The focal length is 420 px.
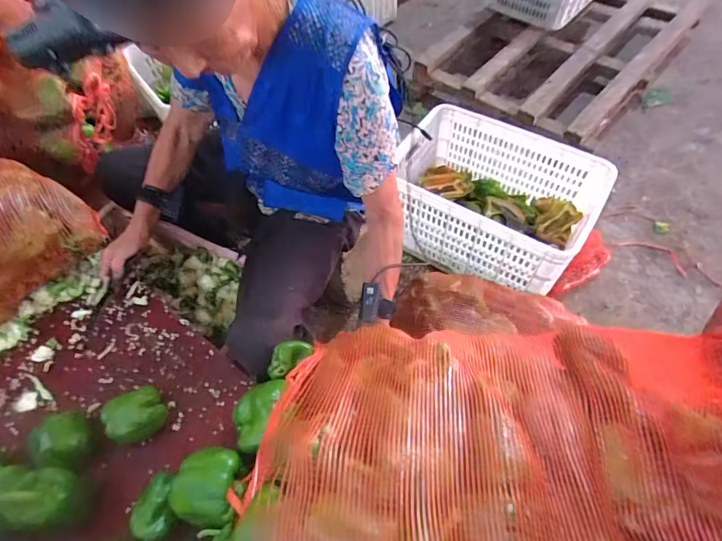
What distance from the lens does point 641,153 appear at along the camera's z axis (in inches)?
56.02

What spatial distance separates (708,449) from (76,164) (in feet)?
4.303

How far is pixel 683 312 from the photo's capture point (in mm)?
1123

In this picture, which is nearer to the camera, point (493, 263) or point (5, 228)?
point (5, 228)

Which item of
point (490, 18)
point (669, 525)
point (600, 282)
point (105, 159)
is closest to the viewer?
point (669, 525)

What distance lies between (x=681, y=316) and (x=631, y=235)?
273 mm

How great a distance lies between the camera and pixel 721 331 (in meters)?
0.429

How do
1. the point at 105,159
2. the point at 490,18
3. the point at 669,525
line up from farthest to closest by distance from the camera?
the point at 490,18, the point at 105,159, the point at 669,525

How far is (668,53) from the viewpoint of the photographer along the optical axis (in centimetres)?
157.3

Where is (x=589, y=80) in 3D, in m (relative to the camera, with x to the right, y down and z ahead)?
(0.846, -0.705, 1.532)

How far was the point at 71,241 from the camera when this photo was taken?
31.22 inches

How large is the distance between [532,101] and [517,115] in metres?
0.074

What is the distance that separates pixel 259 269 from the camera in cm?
96.1

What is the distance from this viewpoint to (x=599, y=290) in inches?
45.96

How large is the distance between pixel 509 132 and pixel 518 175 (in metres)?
0.143

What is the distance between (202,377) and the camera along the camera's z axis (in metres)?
0.739

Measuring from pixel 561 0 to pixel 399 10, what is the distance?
0.795 metres

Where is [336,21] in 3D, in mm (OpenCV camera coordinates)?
(-34, -339, 559)

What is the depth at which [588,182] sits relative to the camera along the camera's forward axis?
3.579ft

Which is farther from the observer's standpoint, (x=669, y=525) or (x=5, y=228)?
(x=5, y=228)

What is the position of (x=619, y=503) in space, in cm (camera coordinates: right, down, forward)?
(28.6, 25.8, 46.4)

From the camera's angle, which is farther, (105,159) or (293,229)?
(105,159)

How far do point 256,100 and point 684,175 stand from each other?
1.399 meters
